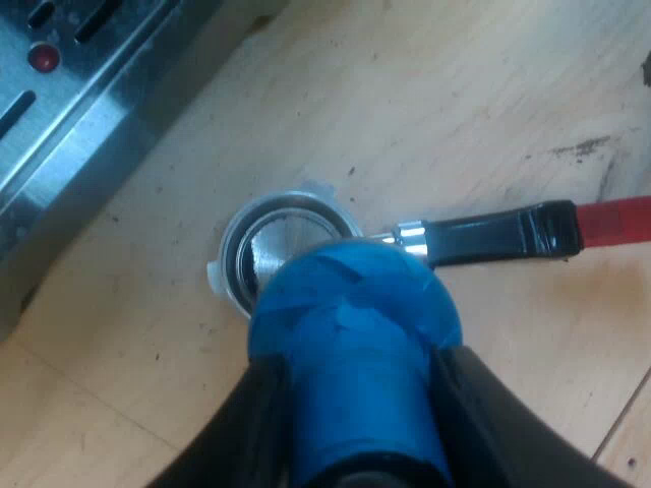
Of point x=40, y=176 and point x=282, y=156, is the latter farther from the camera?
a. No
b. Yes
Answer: b
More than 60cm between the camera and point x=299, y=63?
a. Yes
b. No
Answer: b
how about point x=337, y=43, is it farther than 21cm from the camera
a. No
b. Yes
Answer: b
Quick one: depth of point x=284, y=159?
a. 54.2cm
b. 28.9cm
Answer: b
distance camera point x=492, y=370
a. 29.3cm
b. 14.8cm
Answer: a
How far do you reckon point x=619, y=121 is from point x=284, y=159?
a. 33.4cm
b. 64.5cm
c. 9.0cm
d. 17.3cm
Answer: d
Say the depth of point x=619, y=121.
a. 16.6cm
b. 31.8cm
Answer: b
